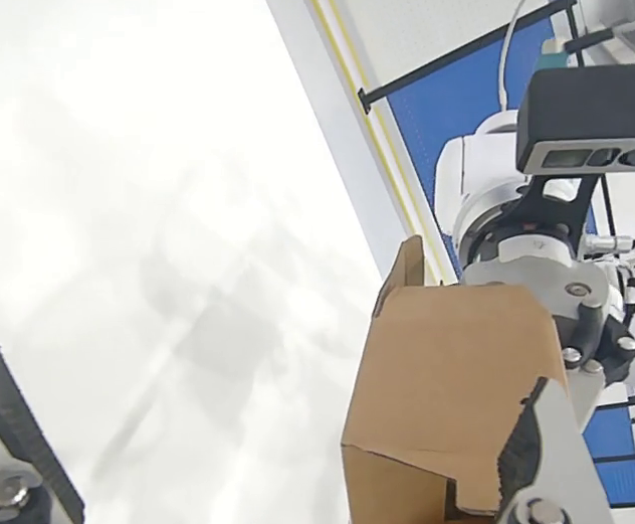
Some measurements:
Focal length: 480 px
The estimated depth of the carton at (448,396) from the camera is 18 centimetres.
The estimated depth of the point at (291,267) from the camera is 55 centimetres.
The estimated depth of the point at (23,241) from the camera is 26 centimetres.
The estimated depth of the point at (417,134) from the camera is 321 centimetres.
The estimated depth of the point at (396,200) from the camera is 346 centimetres.
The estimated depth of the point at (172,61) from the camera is 45 centimetres.
